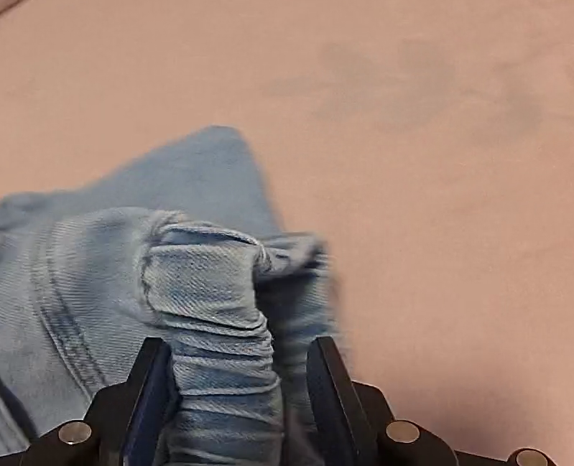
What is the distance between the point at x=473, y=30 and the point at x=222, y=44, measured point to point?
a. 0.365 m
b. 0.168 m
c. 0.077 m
b.
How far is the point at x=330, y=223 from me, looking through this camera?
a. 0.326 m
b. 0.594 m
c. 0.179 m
c.
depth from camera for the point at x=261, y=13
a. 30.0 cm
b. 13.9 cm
a.
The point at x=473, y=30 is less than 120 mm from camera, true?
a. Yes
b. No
b.
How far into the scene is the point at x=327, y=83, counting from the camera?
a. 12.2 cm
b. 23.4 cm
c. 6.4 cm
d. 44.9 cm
b.
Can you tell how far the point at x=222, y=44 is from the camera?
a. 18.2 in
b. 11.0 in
b.
